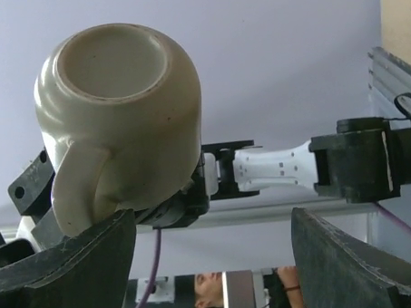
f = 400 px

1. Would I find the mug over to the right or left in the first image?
left
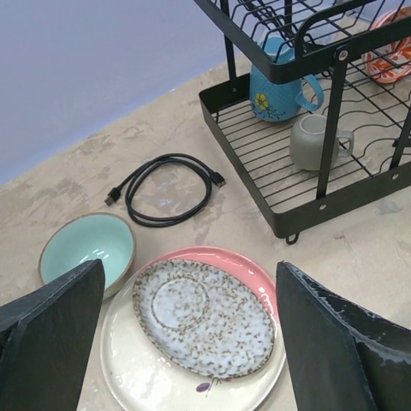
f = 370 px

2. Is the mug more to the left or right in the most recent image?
right
